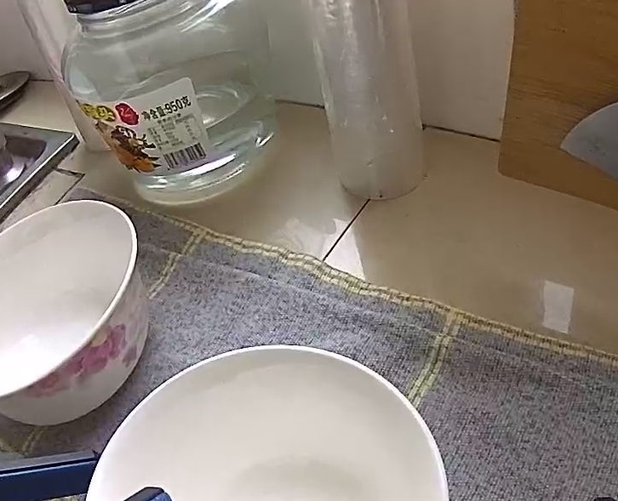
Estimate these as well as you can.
Who is nearer to the camera, the floral bowl at (37, 313) or the grey checked cloth at (574, 432)?
Options: the floral bowl | the grey checked cloth
the grey checked cloth
Find the depth of the point at (392, 133).
Options: 23.6 inches | 3.0 inches | 11.8 inches | 5.9 inches
11.8 inches
From where this photo was taken, how far away is the point at (265, 475)?
Options: 13.2 inches | 5.5 inches | 8.5 inches | 20.5 inches
8.5 inches
What depth would a depth sensor at the camera report for the point at (346, 32)?
Options: 20.2 inches | 10.5 inches
10.5 inches
Is the camera closer to the point at (295, 301) than to the point at (556, 411)?
Options: Yes | No
No
Could you estimate how far the point at (379, 173) is from the camera?
Options: 27.2 inches | 12.4 inches
12.4 inches
